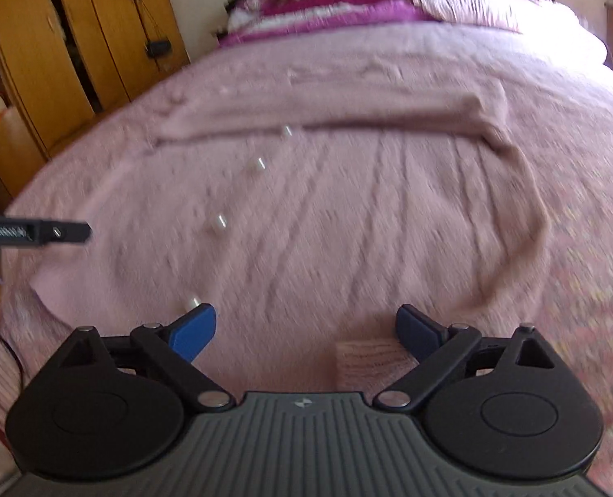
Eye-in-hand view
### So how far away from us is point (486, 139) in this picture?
The camera is 245 mm from point (486, 139).

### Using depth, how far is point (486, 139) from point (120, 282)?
Looks like 351 mm.

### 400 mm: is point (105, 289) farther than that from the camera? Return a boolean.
False

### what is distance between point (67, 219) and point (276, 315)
Around 344 mm.

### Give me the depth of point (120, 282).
Depth: 212 mm.

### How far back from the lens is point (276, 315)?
171 mm.

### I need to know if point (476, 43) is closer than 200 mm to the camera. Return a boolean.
False

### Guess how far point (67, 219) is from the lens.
316 mm from the camera.

